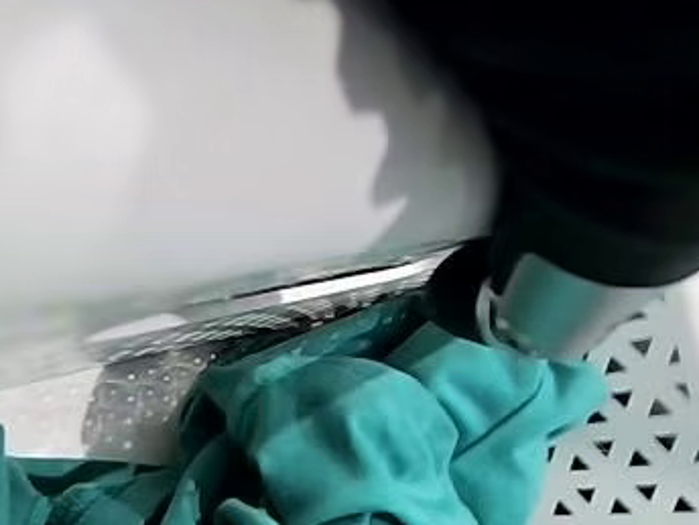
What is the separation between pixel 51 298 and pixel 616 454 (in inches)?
8.65

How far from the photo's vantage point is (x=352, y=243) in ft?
0.272

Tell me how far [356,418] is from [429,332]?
58 millimetres

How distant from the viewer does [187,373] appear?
0.232 meters

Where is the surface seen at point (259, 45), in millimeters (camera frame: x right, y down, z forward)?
(-9, -21, 63)

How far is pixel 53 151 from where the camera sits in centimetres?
7.5

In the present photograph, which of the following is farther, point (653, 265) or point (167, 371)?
point (167, 371)

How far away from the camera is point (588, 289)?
9.5cm

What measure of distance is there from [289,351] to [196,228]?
0.134m

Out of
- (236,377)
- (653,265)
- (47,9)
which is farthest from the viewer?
(236,377)

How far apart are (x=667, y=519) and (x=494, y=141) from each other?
20.4 centimetres

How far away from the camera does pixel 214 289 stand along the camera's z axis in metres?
0.079

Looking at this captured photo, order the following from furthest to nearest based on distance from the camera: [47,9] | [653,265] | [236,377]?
[236,377]
[653,265]
[47,9]

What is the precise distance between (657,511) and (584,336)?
0.160 meters

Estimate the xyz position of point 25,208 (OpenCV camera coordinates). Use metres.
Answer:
(-0.040, -0.007, 0.076)

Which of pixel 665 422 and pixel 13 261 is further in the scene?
pixel 665 422

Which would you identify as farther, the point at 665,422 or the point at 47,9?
the point at 665,422

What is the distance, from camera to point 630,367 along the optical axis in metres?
0.238

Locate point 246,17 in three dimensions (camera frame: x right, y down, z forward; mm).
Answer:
(-10, -24, 62)

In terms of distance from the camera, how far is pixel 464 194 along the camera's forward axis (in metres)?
0.089

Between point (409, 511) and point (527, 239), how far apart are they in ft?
0.305

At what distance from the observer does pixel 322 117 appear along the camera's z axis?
7.1 centimetres

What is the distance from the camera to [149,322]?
9.6 cm
